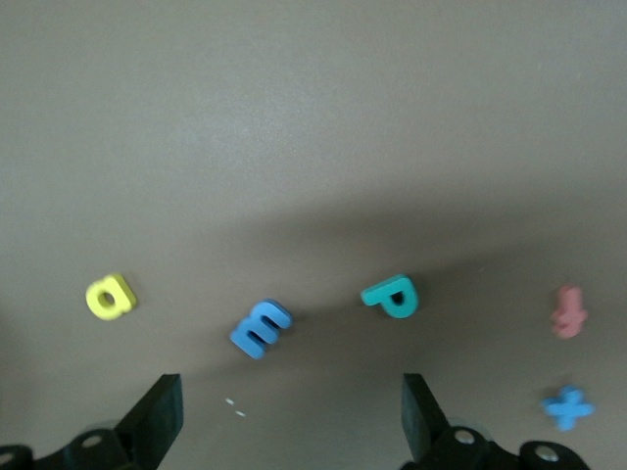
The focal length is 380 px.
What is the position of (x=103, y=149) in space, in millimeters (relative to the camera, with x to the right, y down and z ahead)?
(-129, -54, 227)

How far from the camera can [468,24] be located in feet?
0.71

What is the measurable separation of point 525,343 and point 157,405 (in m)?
0.23

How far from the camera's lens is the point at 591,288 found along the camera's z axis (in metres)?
0.25

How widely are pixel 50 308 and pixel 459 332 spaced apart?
26.9 centimetres

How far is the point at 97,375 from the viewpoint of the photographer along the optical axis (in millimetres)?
254

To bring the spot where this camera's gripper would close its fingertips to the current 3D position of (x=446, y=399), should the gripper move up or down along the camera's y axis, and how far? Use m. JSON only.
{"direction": "down", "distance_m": 0.048}

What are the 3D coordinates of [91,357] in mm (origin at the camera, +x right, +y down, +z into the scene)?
(-150, 79, 251)

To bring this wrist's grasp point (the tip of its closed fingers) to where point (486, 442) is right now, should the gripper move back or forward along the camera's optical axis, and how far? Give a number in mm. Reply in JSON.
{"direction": "back", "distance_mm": 60}

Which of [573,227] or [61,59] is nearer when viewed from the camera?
[61,59]

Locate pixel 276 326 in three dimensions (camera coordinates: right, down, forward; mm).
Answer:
(-26, 57, 249)

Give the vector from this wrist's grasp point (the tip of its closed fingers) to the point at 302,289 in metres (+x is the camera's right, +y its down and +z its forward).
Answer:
(0.001, -0.030, 0.080)

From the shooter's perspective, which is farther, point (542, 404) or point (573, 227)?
point (542, 404)

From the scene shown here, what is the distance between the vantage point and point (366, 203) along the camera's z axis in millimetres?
235

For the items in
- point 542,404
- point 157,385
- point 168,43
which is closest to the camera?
point 157,385

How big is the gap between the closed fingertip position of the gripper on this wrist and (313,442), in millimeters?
128

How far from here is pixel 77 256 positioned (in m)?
0.24

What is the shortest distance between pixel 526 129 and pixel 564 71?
0.126ft

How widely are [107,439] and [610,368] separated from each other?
0.30m

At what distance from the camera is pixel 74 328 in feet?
0.81

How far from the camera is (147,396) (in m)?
0.13

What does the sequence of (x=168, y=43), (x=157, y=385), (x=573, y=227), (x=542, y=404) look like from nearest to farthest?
1. (x=157, y=385)
2. (x=168, y=43)
3. (x=573, y=227)
4. (x=542, y=404)

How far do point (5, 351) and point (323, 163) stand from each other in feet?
0.80

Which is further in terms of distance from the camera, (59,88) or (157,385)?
(59,88)

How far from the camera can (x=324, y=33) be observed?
8.54 inches

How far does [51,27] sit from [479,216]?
0.905 ft

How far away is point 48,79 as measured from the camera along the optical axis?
220mm
